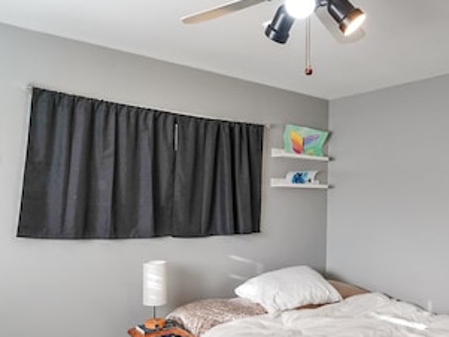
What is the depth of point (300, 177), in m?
3.75
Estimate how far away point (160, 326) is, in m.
2.65
